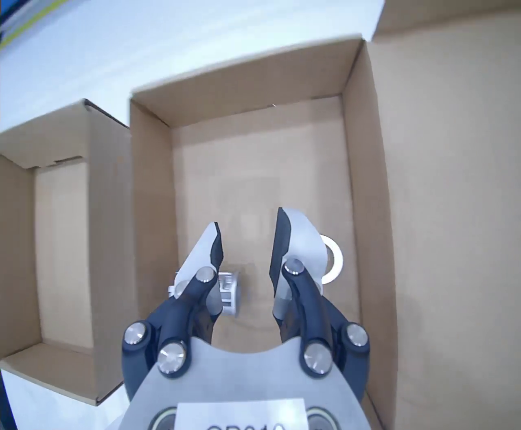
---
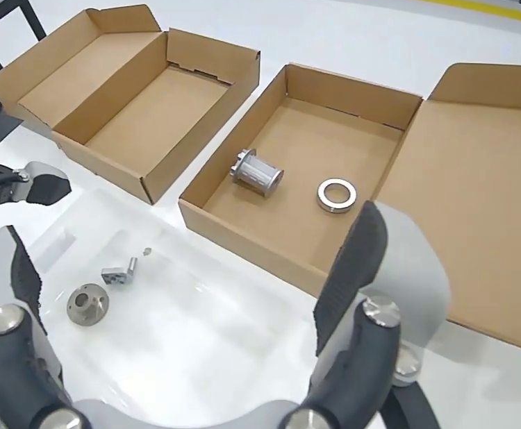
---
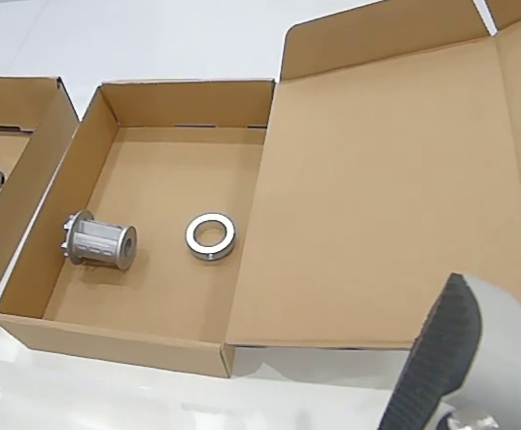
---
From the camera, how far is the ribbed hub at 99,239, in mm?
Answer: Roughly 431 millimeters.
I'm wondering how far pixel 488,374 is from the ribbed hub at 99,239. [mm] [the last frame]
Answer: Roughly 400 millimeters.
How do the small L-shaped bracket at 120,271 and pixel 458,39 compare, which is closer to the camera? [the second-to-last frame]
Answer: The small L-shaped bracket at 120,271.
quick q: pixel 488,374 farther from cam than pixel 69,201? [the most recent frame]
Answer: No.
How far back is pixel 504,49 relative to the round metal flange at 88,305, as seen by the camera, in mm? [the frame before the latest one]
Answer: Roughly 702 millimeters.
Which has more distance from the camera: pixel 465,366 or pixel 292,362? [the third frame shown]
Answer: Pixel 292,362.
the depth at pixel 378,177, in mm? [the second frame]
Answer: Roughly 487 millimeters.
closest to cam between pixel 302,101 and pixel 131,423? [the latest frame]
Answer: Pixel 131,423.
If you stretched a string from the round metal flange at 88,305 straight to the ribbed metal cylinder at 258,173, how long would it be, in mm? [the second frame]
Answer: Roughly 271 millimeters.
